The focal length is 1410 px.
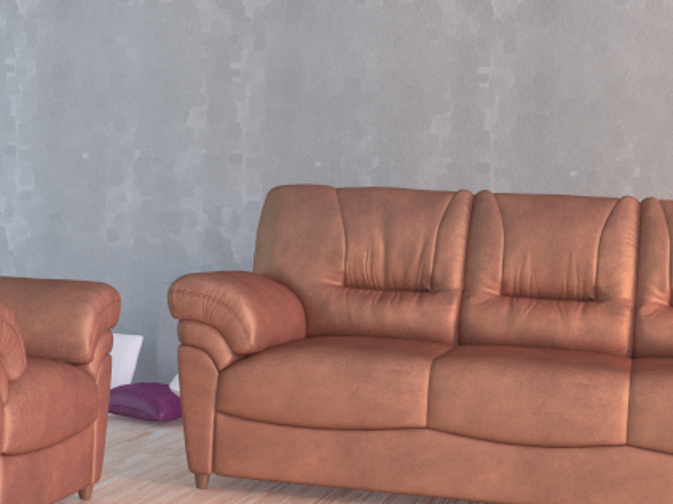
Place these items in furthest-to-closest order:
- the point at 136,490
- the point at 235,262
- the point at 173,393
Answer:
the point at 235,262, the point at 173,393, the point at 136,490

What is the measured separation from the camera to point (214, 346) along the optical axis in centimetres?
424

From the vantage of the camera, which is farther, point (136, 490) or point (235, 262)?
point (235, 262)

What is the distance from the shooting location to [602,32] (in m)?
5.71

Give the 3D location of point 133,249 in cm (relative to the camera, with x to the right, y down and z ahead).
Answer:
(-89, -1, 613)

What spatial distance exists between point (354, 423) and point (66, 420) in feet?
2.92

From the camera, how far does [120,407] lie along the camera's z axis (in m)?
5.57

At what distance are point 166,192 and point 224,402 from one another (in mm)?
2040

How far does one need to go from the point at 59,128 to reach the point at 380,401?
2.66 m

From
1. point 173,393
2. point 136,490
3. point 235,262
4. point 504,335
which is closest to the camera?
point 136,490

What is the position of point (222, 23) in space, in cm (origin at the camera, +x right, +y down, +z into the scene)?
(-49, -98, 603)

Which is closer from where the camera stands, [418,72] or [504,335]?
[504,335]

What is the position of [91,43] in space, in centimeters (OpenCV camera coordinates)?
(-108, -91, 616)

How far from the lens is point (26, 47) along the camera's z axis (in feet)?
20.4

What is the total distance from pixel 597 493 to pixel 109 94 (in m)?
3.07

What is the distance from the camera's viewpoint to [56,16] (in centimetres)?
619

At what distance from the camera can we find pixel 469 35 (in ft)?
19.1

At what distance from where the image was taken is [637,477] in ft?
13.1

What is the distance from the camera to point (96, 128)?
243 inches

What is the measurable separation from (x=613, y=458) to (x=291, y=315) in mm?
1189

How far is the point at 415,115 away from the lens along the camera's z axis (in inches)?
231

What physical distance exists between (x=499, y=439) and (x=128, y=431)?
178 cm

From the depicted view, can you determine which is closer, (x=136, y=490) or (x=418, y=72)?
(x=136, y=490)
